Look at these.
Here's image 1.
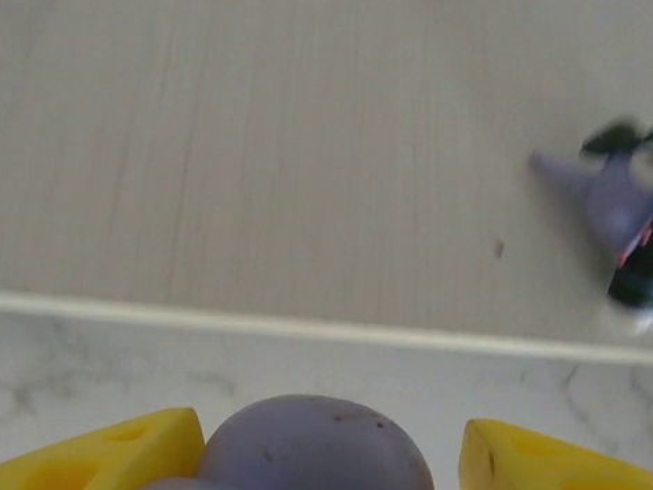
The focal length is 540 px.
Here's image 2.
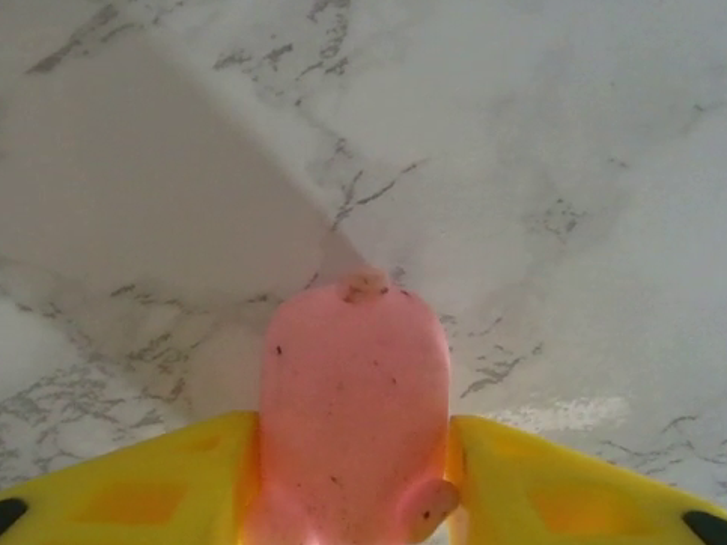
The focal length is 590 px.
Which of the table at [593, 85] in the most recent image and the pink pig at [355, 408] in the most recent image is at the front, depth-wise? pink pig
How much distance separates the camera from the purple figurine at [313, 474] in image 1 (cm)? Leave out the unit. 7.1
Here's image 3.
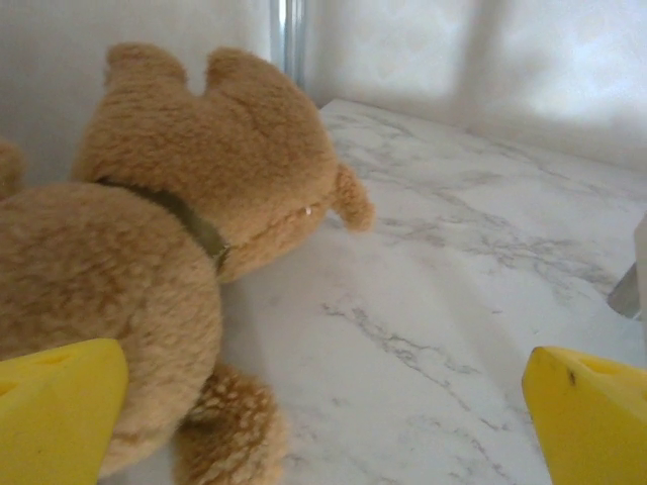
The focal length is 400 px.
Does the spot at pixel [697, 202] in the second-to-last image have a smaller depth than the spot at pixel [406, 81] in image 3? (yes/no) Yes
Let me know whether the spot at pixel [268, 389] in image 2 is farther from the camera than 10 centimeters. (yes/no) No
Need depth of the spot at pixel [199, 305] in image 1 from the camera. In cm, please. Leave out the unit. 14.1
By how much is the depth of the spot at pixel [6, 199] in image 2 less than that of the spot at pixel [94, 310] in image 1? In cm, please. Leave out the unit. 4.8
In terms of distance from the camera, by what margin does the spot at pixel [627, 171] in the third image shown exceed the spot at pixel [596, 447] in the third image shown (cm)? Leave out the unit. 34.0
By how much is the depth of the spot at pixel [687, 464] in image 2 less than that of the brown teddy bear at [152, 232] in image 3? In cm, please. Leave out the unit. 4.2
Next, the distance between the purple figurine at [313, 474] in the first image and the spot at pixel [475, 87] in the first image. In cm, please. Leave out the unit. 14.8
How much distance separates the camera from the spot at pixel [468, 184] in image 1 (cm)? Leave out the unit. 17.0
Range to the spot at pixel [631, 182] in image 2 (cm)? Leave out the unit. 10.5
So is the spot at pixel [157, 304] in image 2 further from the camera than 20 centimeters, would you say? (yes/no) No
